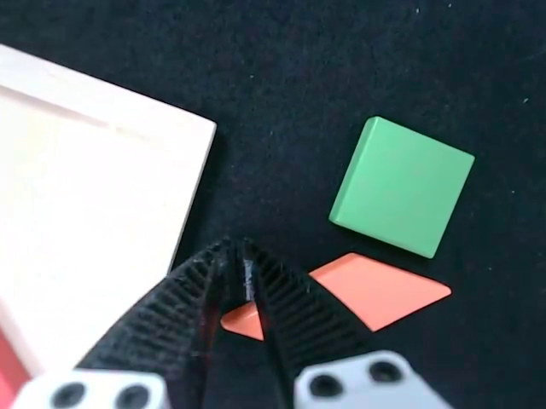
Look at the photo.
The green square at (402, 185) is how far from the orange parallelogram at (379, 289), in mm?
Straight line: 34 millimetres.

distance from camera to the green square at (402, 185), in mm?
About 122 millimetres.

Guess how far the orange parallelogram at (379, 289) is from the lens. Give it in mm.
About 126 millimetres from the camera.

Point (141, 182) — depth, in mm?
122 millimetres, roughly.

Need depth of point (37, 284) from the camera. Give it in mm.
The camera is 123 millimetres from point (37, 284).

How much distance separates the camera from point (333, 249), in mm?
Maybe 132 millimetres.

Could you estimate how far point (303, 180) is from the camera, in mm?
About 128 millimetres.

